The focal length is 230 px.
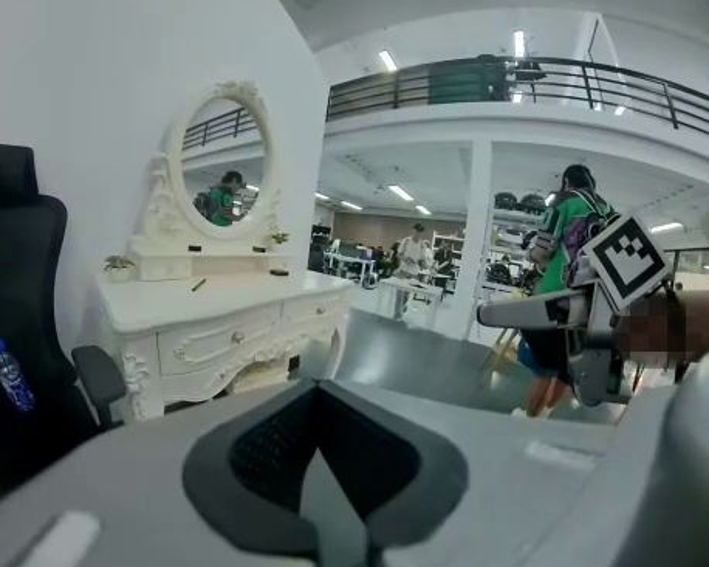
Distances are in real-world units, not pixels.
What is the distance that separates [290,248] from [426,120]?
264.7cm

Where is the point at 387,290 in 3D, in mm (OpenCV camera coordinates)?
(505, 107, 3578)

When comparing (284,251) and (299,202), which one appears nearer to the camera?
(284,251)

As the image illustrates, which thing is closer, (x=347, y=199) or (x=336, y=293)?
(x=336, y=293)

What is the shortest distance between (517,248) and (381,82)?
307.1 centimetres

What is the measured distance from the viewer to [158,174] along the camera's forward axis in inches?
21.97

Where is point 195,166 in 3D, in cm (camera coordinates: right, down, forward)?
(-60.6, -45.7, 71.1)

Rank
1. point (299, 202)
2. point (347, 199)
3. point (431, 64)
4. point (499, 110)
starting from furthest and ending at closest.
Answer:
point (347, 199) > point (431, 64) > point (499, 110) > point (299, 202)

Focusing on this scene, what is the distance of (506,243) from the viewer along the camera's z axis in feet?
8.329

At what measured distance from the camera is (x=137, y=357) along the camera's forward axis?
34.1cm

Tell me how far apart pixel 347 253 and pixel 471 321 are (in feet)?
9.795

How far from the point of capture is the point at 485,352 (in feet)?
8.313

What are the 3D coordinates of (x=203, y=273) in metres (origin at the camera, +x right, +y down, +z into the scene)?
(-0.545, -0.031, 0.738)

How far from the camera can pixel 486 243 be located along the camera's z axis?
102.24 inches

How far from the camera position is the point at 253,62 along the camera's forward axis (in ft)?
2.483

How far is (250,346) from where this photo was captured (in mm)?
628

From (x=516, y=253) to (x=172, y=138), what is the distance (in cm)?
315.8

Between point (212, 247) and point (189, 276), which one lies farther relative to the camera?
point (212, 247)

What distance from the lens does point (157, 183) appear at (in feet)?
1.870

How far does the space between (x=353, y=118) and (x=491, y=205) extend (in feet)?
7.447

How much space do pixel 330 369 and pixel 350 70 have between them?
4.625 meters

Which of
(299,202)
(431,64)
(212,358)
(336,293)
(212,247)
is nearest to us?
(212,358)

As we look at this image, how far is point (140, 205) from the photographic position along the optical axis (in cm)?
57.9
